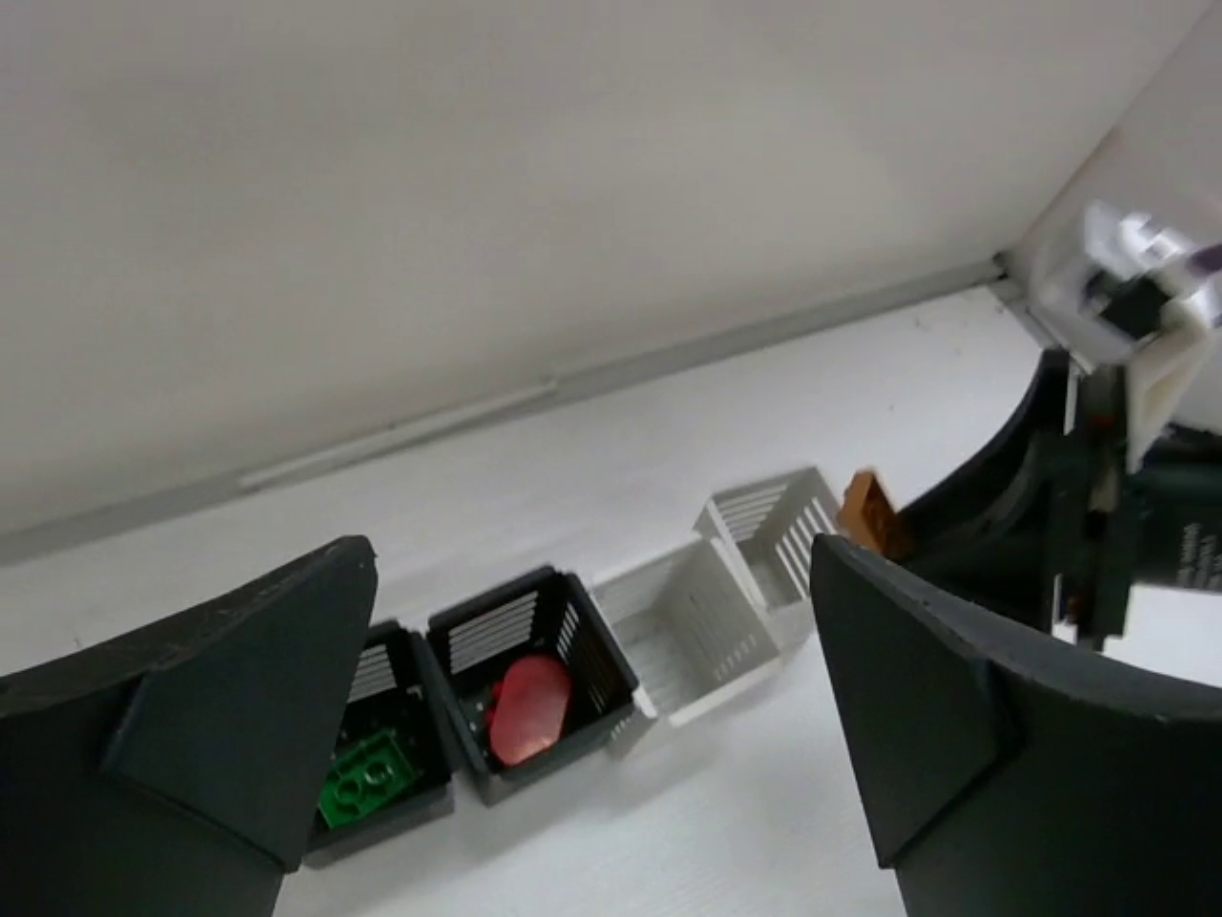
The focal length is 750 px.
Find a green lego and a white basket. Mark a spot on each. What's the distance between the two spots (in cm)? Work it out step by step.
Green lego: pixel (371, 772), depth: about 40.6 cm
White basket: pixel (680, 612), depth: about 47.4 cm
Gap across the image: about 19.0 cm
Depth gap = 47.4 - 40.6 = 6.8 cm
Straight-line distance = sqrt(gap across the image^2 + depth gap^2) = sqrt(19.0^2 + 6.8^2) = 20.2 cm
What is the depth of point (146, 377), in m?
0.414
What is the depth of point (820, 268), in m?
0.654
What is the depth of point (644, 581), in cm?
42.7
